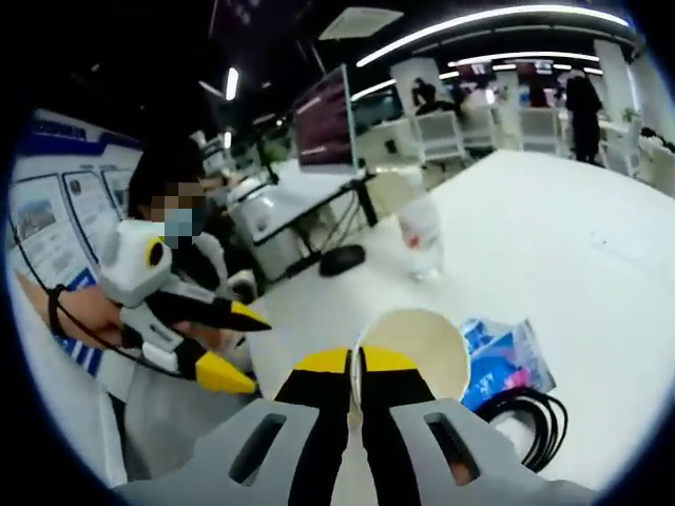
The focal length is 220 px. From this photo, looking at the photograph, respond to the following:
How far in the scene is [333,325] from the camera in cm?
32.7

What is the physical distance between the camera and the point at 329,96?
414 mm

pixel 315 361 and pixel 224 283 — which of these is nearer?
pixel 315 361

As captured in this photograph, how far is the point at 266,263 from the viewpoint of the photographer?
5.872 ft

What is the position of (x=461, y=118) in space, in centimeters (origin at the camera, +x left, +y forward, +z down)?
(-141.2, 219.4, -159.5)

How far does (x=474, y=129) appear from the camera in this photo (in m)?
2.202

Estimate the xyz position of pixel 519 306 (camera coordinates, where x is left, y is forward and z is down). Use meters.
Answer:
(-0.232, 0.230, 0.081)

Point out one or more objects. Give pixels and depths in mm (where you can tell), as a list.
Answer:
- blue tissue pack [508,356]: 162 mm
- red label [420,237]: 296 mm
- monitor [325,118]: 461 mm
- coiled black cable [527,422]
- black mouse [341,260]: 432 mm

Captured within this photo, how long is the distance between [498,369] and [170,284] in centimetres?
34.9

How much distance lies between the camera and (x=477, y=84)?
2.271 meters

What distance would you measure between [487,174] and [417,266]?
1.719 ft

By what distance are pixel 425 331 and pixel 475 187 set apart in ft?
1.933

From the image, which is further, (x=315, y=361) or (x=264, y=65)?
(x=264, y=65)

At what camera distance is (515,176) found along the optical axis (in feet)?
1.755

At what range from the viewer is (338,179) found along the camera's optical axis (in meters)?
0.453

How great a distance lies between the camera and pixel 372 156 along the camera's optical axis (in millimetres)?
4327

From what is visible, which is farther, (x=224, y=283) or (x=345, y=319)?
(x=224, y=283)

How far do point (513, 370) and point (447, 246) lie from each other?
0.887ft
